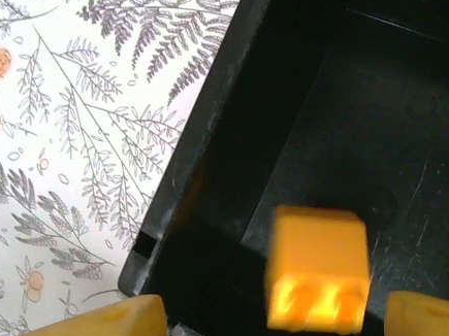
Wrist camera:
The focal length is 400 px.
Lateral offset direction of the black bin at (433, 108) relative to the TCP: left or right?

right

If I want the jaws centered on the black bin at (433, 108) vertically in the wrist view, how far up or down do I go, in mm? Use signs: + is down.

-18

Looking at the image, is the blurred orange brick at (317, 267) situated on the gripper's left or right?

right

